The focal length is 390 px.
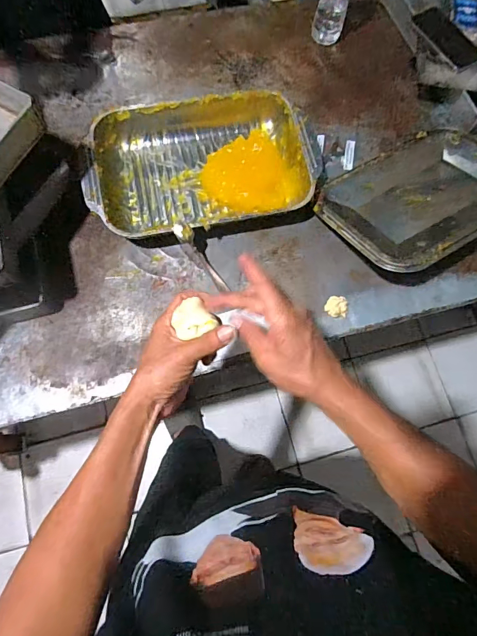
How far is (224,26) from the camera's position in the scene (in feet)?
3.044

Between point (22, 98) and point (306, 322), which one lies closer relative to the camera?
point (306, 322)

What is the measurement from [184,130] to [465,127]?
0.593 meters

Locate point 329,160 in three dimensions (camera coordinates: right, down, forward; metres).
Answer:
(0.191, -0.331, 0.827)

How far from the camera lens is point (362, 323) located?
2.395ft

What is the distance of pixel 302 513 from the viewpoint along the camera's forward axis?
0.359 meters

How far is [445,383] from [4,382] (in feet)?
5.349

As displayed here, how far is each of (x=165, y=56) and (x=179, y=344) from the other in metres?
0.782

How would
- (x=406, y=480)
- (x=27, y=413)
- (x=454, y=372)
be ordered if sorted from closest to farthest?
(x=406, y=480), (x=27, y=413), (x=454, y=372)

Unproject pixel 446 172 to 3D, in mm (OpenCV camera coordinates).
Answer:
(429, -301, 812)

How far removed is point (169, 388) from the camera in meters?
0.414

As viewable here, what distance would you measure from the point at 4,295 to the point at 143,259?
0.239m

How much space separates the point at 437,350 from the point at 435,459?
1.475 m

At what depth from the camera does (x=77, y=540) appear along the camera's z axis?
355 millimetres

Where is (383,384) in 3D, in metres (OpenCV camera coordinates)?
(0.572, 0.264, 1.557)

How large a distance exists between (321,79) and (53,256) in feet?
2.274

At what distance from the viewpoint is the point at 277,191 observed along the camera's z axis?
0.784 metres

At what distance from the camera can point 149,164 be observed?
2.639 ft

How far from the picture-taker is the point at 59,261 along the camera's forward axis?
700mm

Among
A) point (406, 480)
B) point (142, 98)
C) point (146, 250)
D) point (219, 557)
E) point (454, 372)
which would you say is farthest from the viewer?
point (454, 372)

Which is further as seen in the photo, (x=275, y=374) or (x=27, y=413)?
(x=27, y=413)

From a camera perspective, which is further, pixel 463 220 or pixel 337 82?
pixel 337 82

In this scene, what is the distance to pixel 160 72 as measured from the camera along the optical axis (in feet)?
2.874
